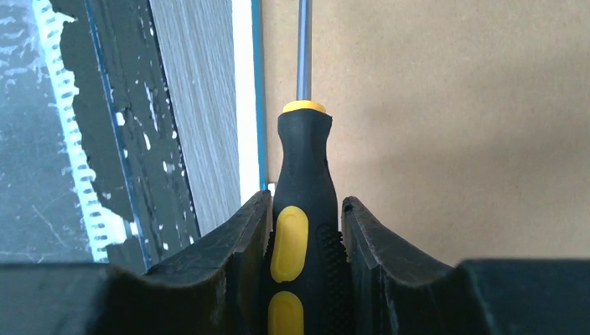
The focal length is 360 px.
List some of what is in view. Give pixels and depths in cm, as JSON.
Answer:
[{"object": "screwdriver", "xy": [303, 164], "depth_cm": 12.4}]

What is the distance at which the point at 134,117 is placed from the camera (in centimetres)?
30.5

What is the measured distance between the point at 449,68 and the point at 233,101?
0.485 feet

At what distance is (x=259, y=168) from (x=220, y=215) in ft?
0.178

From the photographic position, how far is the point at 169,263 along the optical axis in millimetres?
83

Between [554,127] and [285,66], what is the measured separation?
158 mm

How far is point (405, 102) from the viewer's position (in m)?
0.206

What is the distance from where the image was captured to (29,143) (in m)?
0.362

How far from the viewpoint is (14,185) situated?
380 mm

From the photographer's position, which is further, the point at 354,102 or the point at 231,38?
the point at 231,38

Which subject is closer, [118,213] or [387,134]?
[387,134]

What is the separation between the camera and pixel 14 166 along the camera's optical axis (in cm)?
37.6

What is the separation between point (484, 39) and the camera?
0.186 meters

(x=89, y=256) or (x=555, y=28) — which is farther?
(x=89, y=256)

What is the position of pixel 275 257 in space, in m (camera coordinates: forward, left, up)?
(0.110, 0.006, -0.027)

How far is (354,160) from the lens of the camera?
0.224 m

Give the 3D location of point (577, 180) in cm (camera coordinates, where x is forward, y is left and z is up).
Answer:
(17.7, -14.6, -0.7)
